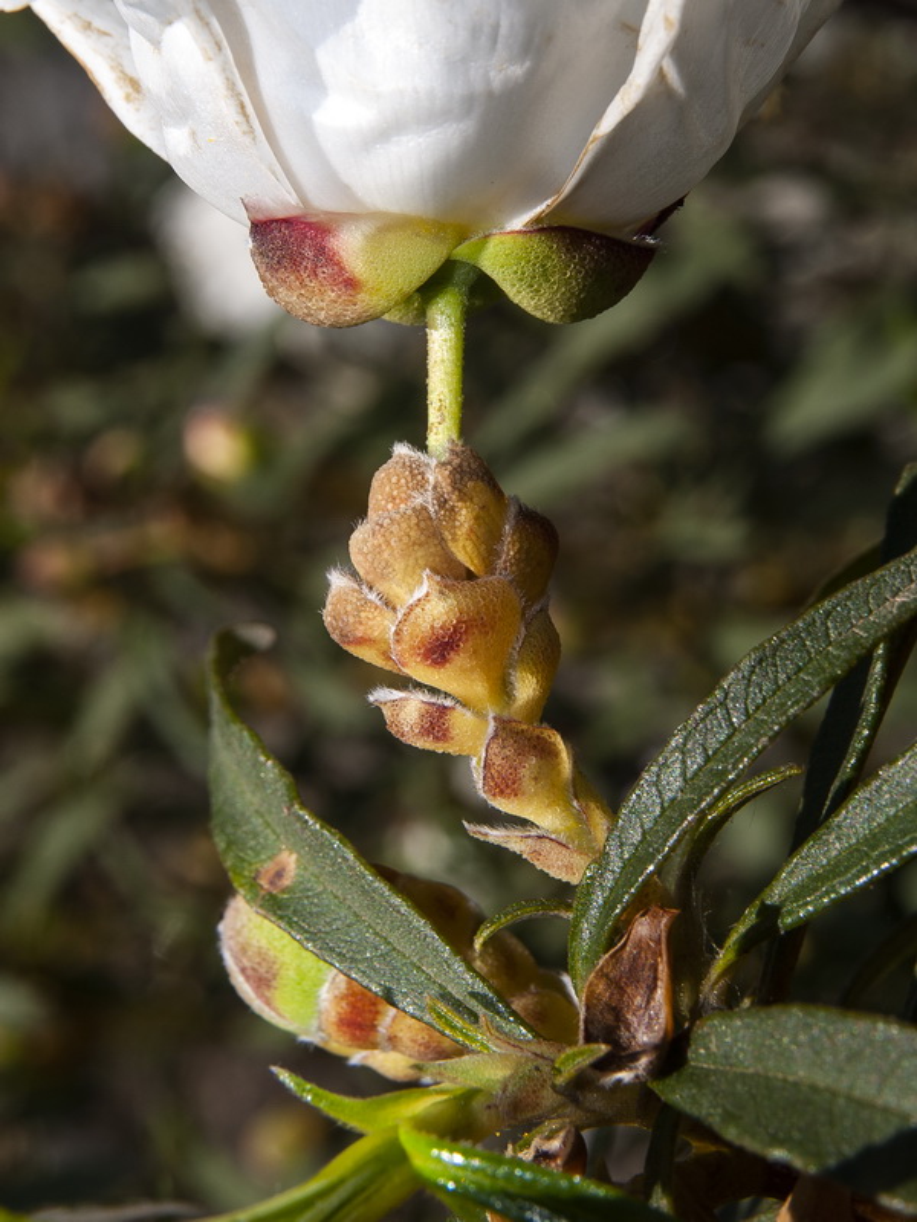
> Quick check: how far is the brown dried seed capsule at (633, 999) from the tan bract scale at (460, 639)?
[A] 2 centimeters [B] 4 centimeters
A
